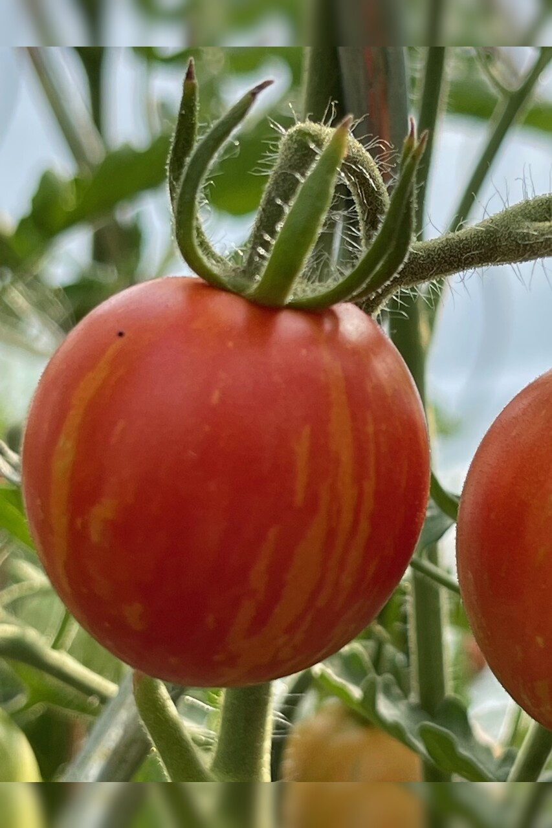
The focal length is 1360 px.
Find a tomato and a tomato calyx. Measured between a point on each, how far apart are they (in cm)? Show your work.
Tomato: pixel (224, 479), depth: about 18.4 cm
Tomato calyx: pixel (298, 211), depth: about 18.7 cm
Offset in the image plane: about 3.8 cm
Depth offset = 18.7 - 18.4 = 0.3 cm
Distance = sqrt(offset in the image plane^2 + depth offset^2) = sqrt(3.8^2 + 0.3^2) = 3.8 cm
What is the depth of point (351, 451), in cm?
19.0
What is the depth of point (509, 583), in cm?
19.9
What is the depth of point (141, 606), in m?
0.191
